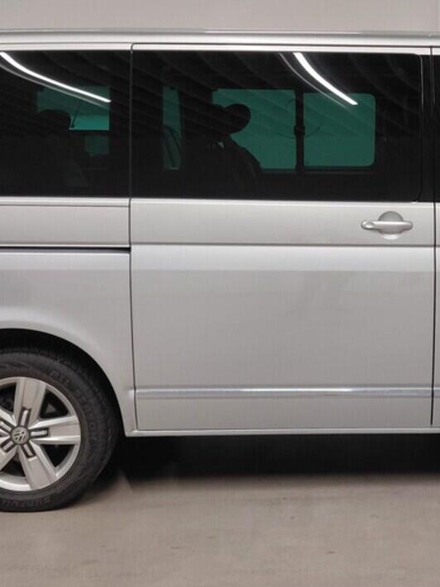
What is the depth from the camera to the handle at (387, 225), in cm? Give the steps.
Opposite edges: (360, 223), (413, 223)
Physical span parallel to the image plane ≈ 19.9 cm
Span in pixels = 413 - 360 = 53 px
Focal length ≈ 860 px
Depth = focal length * physical span / span in pixels = 860 * 19.9 / 53 = 322.9 cm
